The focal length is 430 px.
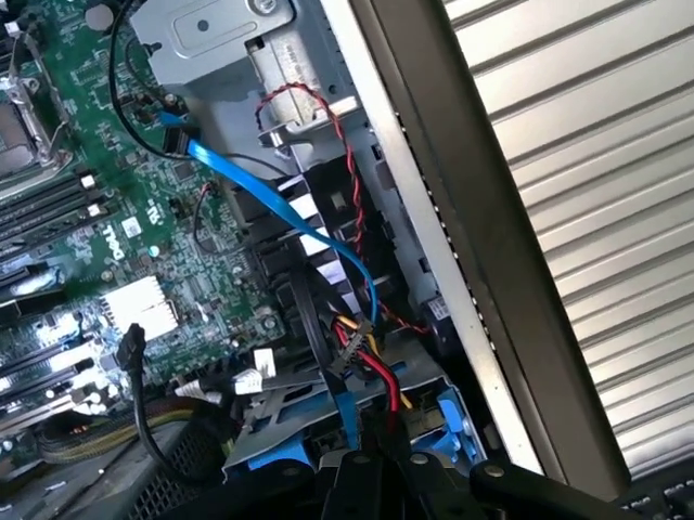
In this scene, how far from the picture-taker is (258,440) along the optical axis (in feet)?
0.69

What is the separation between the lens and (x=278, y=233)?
248 millimetres

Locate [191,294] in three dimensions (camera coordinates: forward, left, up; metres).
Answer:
(0.325, 0.118, -0.022)

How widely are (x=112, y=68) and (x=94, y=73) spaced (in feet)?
0.14

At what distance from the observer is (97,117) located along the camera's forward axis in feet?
1.03

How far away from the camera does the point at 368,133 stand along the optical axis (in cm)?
23.7

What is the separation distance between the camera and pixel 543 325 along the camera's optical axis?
17.8cm

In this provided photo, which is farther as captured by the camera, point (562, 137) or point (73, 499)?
point (562, 137)

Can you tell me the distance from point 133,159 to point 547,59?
0.33 metres

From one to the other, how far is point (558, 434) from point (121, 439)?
235mm

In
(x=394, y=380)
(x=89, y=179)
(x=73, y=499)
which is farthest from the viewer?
(x=89, y=179)

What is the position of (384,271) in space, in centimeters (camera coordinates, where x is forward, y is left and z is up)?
(24.0, -2.1, -0.4)

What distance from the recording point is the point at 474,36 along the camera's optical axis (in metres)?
0.34

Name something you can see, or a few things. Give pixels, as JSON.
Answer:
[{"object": "cables", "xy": [363, 354]}]

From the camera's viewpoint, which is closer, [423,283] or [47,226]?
[423,283]

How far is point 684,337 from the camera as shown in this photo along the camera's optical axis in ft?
1.16

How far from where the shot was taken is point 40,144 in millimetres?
310

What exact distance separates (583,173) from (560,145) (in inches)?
1.18
